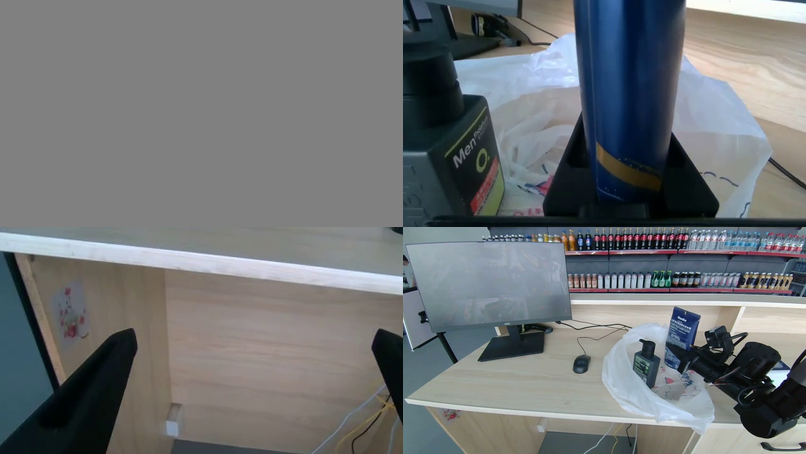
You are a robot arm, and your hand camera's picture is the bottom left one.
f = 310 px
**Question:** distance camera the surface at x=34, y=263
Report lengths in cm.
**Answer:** 32.9 centimeters

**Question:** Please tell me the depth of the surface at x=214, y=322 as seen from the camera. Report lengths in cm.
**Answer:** 88.6 centimeters

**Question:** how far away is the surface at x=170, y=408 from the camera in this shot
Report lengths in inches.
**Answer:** 42.7 inches

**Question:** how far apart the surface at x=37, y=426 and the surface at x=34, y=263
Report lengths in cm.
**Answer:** 29.4 centimeters

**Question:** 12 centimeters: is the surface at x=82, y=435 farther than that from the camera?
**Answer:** No

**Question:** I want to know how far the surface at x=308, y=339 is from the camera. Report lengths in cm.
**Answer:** 87.2 centimeters

